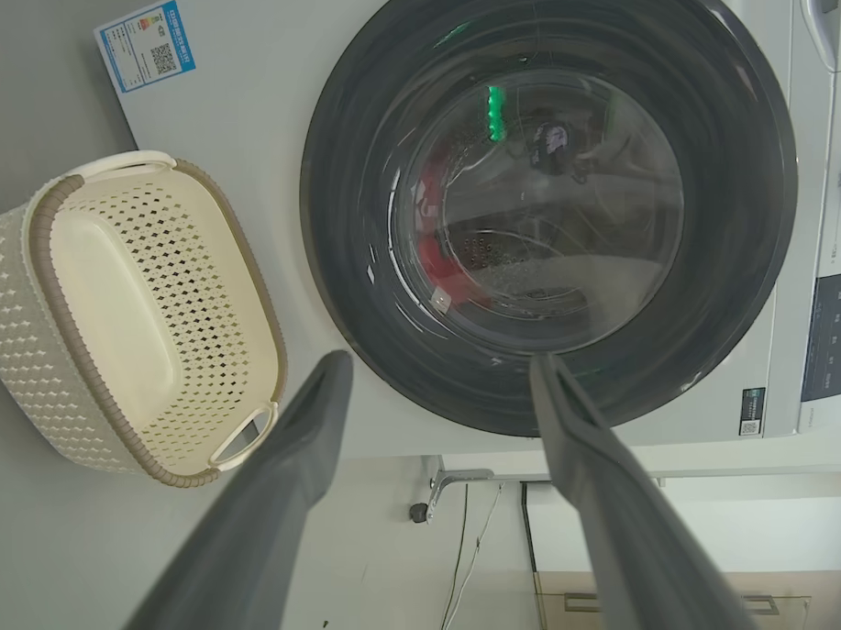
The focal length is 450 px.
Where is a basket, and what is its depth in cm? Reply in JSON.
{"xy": [112, 293], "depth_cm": 49.2}
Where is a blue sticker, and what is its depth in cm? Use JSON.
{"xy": [144, 41], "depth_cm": 44.5}
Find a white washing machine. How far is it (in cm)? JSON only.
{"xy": [560, 160], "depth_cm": 49.6}
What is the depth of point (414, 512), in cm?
129.9
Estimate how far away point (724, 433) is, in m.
0.512
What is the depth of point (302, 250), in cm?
51.3
